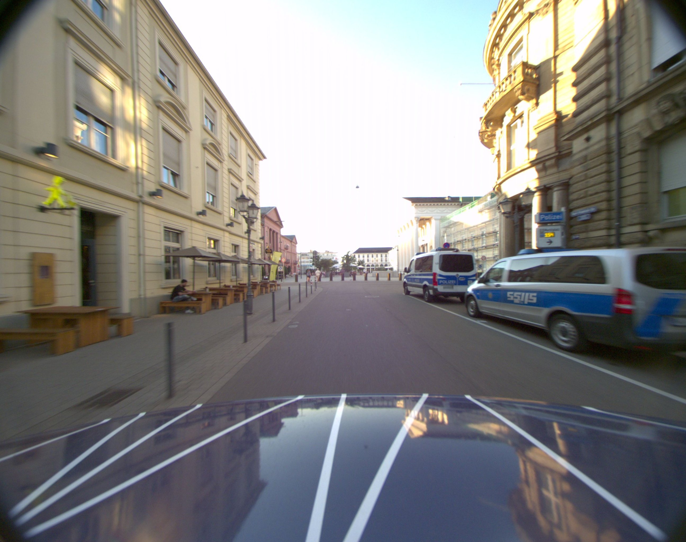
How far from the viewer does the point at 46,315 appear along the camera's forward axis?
5430 millimetres

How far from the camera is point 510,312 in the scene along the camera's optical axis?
575 centimetres

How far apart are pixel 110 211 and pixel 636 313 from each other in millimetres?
12146

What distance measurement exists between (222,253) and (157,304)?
5.46 m

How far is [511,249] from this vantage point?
16.0 m

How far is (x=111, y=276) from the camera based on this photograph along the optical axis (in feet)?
24.9

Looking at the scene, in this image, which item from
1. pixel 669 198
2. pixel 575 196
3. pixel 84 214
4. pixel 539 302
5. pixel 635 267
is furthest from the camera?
pixel 575 196

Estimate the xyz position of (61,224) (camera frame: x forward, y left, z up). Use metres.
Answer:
(6.05, 7.10, 1.22)

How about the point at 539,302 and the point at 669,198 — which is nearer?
the point at 539,302

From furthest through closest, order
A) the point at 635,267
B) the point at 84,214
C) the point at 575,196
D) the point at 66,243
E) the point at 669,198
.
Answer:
the point at 575,196
the point at 669,198
the point at 84,214
the point at 66,243
the point at 635,267

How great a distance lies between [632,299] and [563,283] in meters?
1.09

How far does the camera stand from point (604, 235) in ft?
30.9

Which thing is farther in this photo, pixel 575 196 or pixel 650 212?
pixel 575 196

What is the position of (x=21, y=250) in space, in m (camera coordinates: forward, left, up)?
(5.27, 7.06, 0.51)

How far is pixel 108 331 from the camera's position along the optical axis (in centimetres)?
579

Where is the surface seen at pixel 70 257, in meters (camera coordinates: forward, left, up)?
(6.24, 7.08, 0.42)

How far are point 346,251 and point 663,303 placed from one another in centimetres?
4680

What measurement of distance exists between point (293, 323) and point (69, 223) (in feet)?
20.9

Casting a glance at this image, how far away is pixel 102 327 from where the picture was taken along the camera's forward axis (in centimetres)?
546

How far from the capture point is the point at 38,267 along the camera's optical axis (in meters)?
5.50

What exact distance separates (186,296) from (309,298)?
22.0ft

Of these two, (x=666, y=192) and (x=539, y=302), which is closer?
(x=539, y=302)

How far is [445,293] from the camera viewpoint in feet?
33.5
